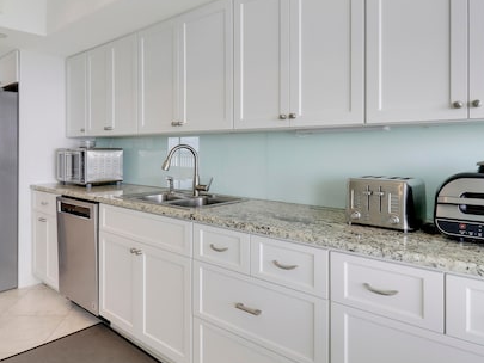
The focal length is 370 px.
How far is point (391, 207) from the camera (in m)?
1.483
